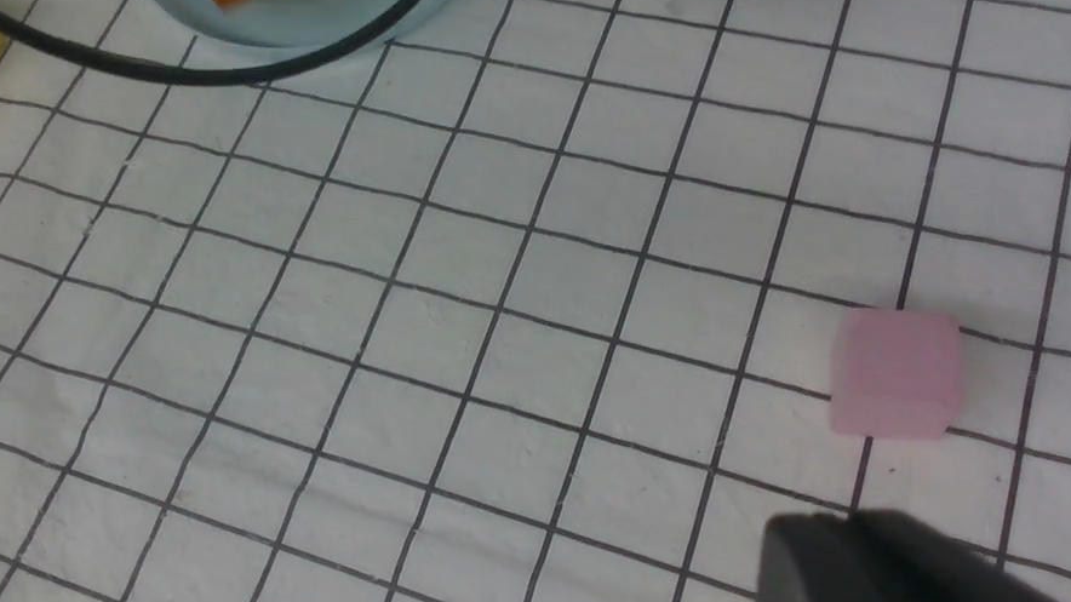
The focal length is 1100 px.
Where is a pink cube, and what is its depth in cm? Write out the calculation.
Location: (897, 345)
Edges: (892, 438), (901, 310)
Apparent span = sqrt((901 - 892)^2 + (438 - 310)^2) = 128 px
Actual span: about 4.5 cm
Distance from the camera = focal length * actual span / apparent span = 1100 * 4.5 / 128 = 38.7 cm
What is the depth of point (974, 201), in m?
0.428
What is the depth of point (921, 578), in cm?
9.5
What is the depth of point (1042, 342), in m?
0.398
